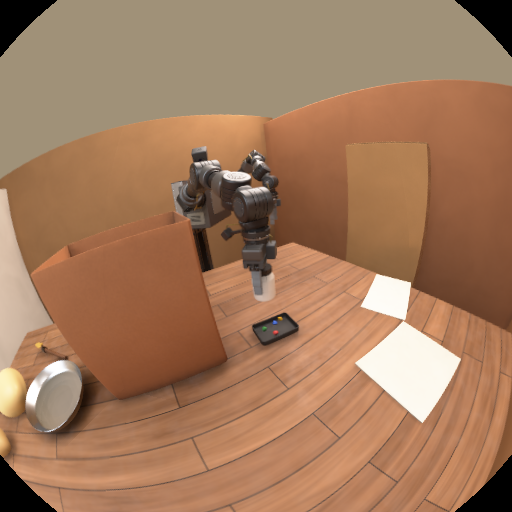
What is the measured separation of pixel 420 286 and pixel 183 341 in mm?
1525

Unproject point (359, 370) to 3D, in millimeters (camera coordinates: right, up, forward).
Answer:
(270, -299, 399)

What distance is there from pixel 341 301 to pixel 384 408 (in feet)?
1.443

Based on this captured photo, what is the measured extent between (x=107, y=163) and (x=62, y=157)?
53.2cm

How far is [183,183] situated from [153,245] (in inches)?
37.57

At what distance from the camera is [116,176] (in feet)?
4.608

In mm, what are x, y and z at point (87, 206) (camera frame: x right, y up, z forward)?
(-1597, 469, 1321)

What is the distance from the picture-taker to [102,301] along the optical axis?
0.932 ft

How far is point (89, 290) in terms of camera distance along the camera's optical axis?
0.265 m

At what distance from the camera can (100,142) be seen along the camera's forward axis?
1.198 metres

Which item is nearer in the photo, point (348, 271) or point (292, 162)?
point (348, 271)

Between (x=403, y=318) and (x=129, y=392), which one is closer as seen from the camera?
(x=129, y=392)

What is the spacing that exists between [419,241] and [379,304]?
513 mm

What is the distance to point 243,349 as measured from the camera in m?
0.534

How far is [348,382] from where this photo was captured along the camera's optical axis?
1.231 feet

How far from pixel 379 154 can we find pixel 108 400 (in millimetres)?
1552

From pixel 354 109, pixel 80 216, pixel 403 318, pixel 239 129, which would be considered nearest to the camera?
pixel 403 318

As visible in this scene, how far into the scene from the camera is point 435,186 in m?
0.795

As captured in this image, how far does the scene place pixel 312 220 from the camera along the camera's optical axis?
189.6 centimetres

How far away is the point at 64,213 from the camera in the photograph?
119.2 cm

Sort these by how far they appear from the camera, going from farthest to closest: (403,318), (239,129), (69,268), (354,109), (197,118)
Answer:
(239,129)
(197,118)
(354,109)
(403,318)
(69,268)

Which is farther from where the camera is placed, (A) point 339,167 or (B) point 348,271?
(A) point 339,167

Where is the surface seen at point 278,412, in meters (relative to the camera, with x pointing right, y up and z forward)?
(0.050, -0.351, 0.337)
